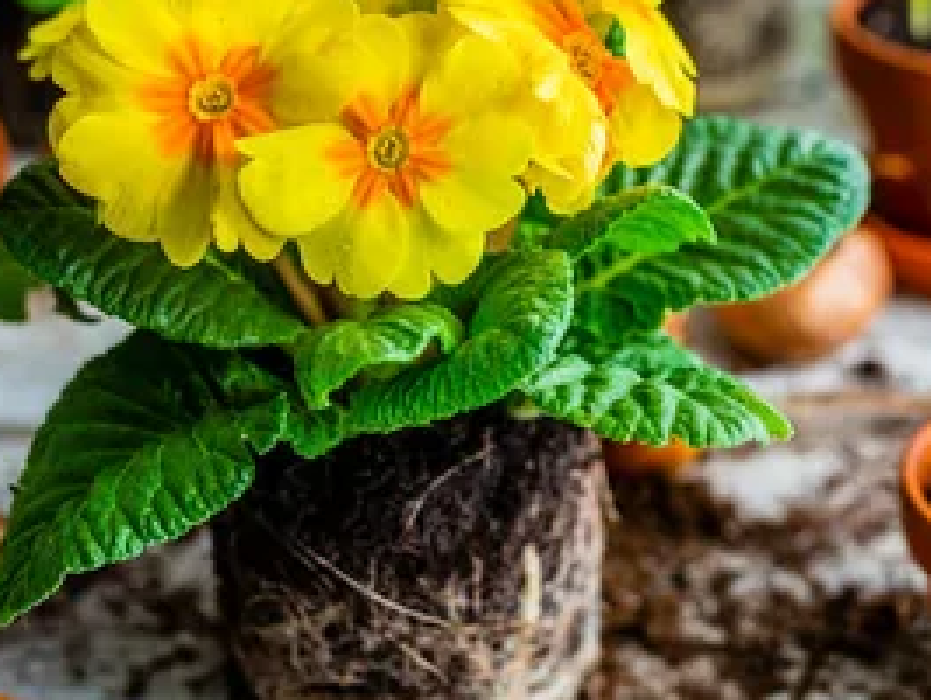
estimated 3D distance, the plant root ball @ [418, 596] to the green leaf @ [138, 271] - 95 millimeters
